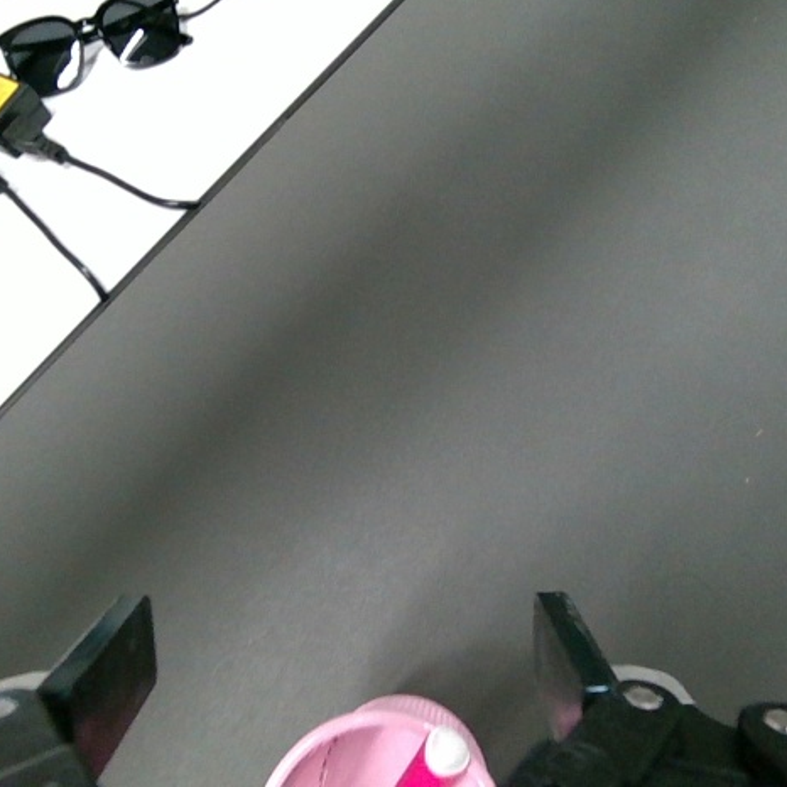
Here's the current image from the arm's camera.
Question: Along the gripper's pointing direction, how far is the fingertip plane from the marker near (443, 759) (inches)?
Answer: 1.6 in

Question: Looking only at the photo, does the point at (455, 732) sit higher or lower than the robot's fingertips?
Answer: Lower

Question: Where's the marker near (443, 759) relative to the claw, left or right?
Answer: Right

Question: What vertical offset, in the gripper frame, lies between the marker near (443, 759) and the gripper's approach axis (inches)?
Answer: 2.4 in down

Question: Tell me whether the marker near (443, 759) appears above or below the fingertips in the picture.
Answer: Below

